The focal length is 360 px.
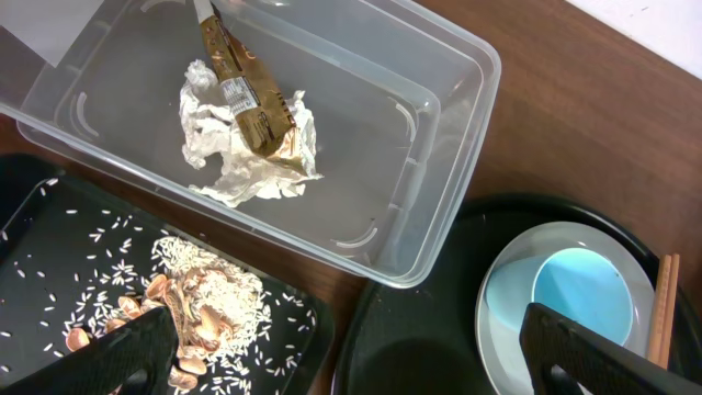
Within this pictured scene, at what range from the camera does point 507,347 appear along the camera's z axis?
320mm

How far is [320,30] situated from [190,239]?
0.220 metres

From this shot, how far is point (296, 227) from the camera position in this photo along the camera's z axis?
30.7 cm

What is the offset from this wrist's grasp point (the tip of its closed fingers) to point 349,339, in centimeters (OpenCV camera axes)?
(-0.1, 8.4, 20.2)

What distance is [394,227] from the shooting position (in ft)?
1.049

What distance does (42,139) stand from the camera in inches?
11.19

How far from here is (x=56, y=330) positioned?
0.261 meters

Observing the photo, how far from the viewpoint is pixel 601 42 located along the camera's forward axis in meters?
0.416

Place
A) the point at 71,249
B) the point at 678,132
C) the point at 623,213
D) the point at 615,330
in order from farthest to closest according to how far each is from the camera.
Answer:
the point at 678,132 → the point at 623,213 → the point at 71,249 → the point at 615,330

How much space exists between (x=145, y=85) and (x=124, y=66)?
2.5cm

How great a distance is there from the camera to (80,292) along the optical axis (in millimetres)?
268

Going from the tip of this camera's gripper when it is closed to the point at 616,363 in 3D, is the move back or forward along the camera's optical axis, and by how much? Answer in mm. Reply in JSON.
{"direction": "back", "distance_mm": 32}

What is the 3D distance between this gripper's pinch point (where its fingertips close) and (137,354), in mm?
50

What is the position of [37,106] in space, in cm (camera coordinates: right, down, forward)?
(-25.2, -7.3, 28.2)

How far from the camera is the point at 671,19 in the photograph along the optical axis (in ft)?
1.268

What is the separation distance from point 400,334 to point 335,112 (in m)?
0.208

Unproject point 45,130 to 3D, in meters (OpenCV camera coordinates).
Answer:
(-0.191, -0.043, 0.219)

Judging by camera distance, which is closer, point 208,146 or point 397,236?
point 208,146

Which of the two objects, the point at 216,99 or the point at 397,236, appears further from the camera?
the point at 397,236

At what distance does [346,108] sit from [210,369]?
0.250m

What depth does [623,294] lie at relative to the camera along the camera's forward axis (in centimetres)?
25.4

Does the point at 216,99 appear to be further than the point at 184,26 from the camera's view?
No

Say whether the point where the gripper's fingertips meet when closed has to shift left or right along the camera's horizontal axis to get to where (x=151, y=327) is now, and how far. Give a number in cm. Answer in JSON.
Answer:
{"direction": "left", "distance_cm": 4.7}

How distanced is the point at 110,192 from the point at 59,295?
8.5 centimetres

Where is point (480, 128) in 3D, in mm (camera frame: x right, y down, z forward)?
(87, -47, 241)

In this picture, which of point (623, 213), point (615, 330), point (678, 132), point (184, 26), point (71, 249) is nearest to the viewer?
point (615, 330)

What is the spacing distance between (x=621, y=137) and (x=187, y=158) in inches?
17.79
